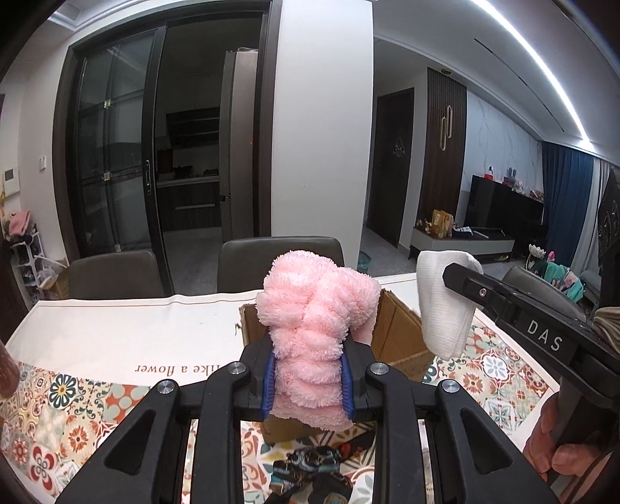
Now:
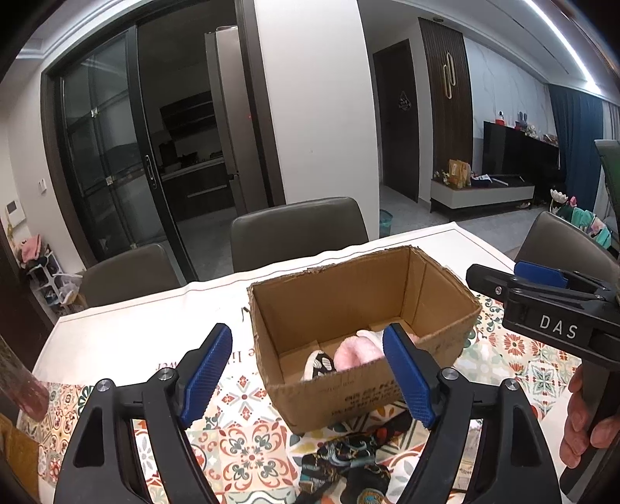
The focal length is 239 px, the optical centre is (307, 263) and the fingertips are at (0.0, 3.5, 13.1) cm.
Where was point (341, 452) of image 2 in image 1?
[310, 458]
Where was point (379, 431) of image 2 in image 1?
[344, 446]
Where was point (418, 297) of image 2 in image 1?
[386, 333]
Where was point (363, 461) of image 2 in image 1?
[329, 468]
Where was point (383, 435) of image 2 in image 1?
[347, 450]
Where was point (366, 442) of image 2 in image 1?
[332, 452]
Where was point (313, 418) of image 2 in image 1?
[285, 429]
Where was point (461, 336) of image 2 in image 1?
[421, 368]
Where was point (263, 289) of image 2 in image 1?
[252, 311]
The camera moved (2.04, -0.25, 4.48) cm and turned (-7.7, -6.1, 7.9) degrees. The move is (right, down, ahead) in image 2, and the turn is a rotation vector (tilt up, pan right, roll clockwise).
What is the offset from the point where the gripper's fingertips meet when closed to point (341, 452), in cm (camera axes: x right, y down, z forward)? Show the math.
In image 1: (310, 458)
Lens distortion: too large to triangulate
Estimated depth ~ 18.9 cm
Right of the camera ~ 3.5 cm
Down from the camera ~ 19.5 cm
Offset = (right, down, depth) - fingertips = (3.5, 19.5, 18.9) - (0.0, 3.5, 13.1) = (3.5, 16.0, 5.8) cm
Would the fingertips close on that exact spot? no
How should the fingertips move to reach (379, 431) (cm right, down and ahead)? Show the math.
In image 1: (344, 446)
Lens distortion: too large to triangulate
Estimated depth ~ 22.8 cm
Right of the camera ~ 8.8 cm
Down from the camera ~ 20.4 cm
Offset = (right, down, depth) - fingertips = (8.8, 20.4, 22.8) - (0.0, 3.5, 13.1) = (8.8, 16.9, 9.7) cm
Would the fingertips close on that exact spot? no
